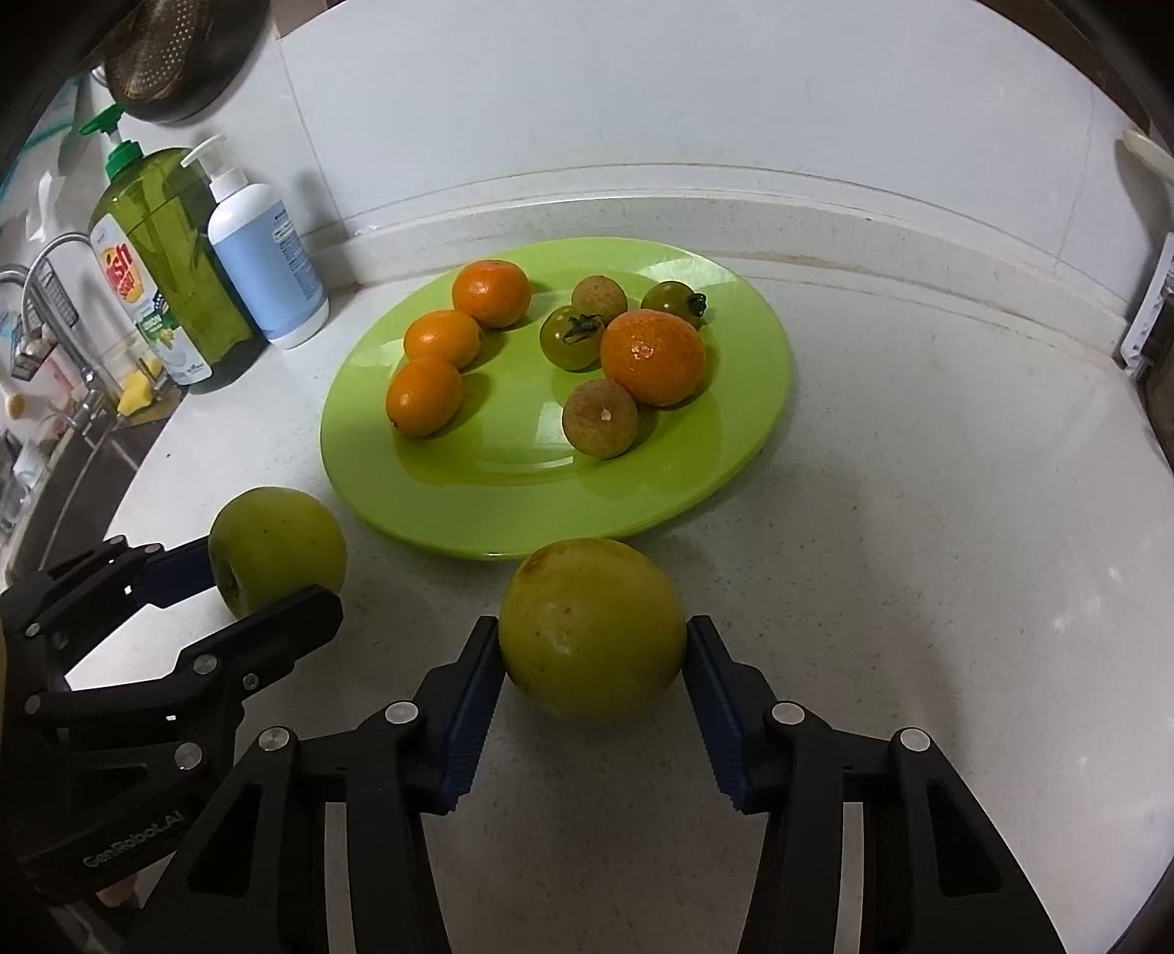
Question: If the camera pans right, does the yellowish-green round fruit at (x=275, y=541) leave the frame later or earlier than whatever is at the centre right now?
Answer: earlier

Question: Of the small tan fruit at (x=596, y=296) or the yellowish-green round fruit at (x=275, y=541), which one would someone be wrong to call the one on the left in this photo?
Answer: the small tan fruit

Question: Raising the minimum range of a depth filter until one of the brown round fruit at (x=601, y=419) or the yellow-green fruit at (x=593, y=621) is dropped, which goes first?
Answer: the yellow-green fruit

